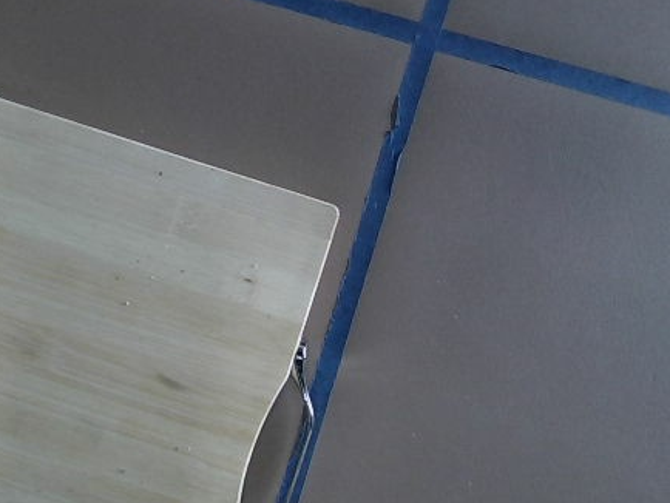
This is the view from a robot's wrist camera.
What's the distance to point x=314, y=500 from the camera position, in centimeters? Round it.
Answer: 34 cm
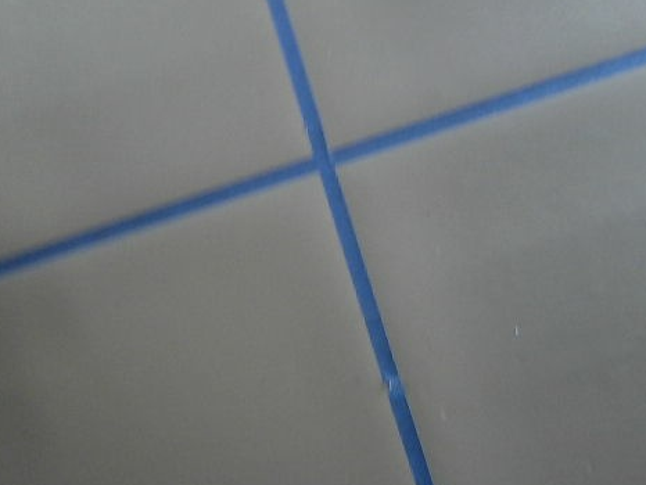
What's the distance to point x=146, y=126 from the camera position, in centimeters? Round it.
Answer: 37 cm
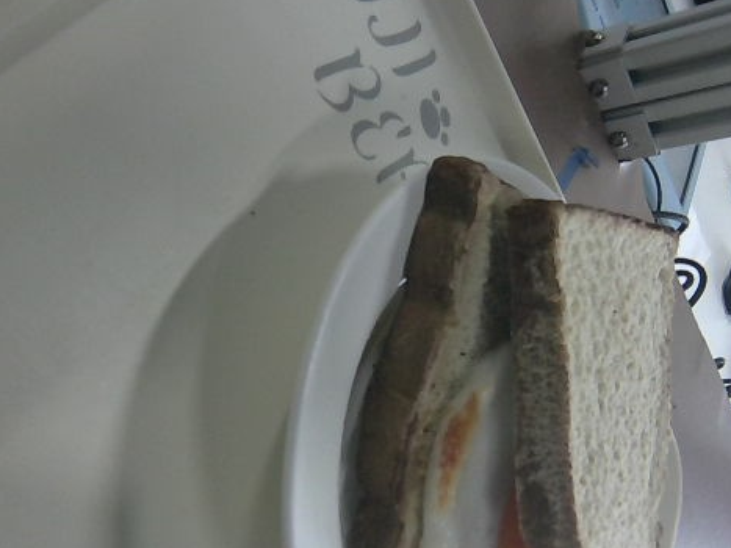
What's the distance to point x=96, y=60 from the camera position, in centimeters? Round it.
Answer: 17 cm
